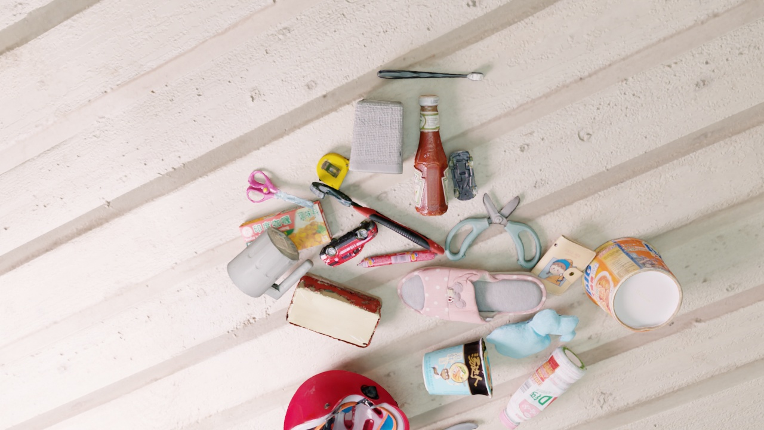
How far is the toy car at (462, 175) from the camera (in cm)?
96.4
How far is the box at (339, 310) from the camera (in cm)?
103.1
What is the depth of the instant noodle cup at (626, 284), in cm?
97.5
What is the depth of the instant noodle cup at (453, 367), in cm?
105.0
